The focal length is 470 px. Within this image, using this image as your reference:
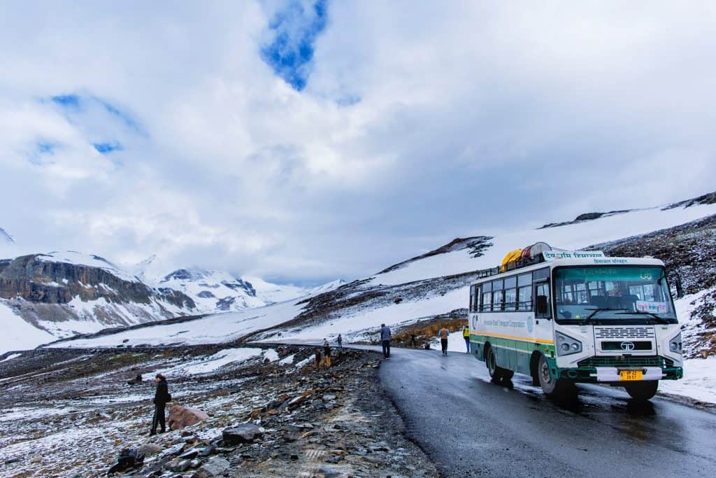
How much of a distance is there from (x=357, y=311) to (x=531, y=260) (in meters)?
64.0

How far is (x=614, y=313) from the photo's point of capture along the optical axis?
1085 cm

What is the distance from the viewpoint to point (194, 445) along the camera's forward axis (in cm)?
1053

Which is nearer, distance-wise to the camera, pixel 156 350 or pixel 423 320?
pixel 423 320

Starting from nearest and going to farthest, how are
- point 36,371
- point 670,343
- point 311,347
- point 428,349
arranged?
point 670,343, point 428,349, point 311,347, point 36,371

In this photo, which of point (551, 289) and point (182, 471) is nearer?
point (182, 471)

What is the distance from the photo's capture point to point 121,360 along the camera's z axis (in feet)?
229

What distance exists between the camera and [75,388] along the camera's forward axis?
141ft

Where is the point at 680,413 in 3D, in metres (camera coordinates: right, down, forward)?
(7.07, 3.83, 10.24)

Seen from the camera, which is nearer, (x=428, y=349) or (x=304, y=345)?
(x=428, y=349)

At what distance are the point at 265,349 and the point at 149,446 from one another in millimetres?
43601

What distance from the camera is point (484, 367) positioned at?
21.4 metres

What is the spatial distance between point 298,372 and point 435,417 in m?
21.8

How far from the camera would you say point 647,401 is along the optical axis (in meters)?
11.8

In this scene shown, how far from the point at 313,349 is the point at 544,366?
32797mm

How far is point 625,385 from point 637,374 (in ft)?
1.80

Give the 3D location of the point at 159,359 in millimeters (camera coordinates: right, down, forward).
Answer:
(-26792, 16197, 62938)

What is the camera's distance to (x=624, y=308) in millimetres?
10961

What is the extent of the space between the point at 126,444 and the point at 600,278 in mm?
15154

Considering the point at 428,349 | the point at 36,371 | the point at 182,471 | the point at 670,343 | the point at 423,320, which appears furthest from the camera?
the point at 36,371

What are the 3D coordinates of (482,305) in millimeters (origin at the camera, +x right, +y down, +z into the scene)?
(4735, 2534, 17828)

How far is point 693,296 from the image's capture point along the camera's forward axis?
24.8 meters

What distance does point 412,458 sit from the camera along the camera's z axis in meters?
7.27
